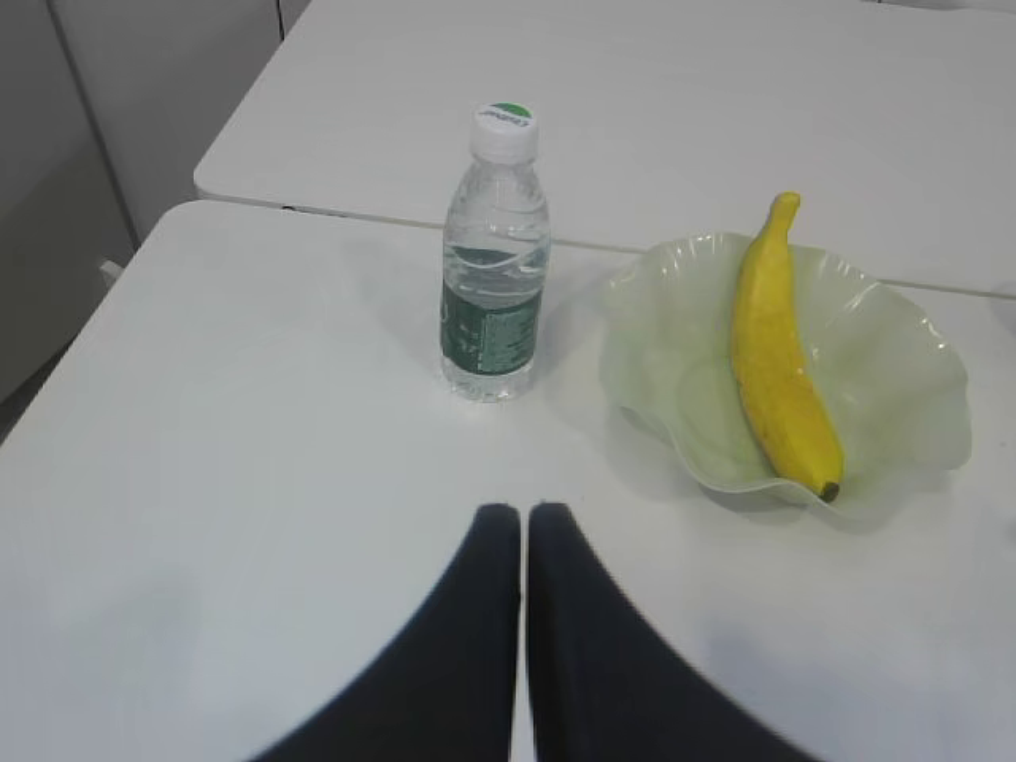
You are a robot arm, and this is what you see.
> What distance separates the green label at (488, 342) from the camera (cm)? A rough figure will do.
43 cm.
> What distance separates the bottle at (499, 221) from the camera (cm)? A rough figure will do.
39 cm.
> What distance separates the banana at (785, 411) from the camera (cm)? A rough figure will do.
44 cm.
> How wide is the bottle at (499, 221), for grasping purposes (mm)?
55 mm.
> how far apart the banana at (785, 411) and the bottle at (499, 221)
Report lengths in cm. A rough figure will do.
19 cm.
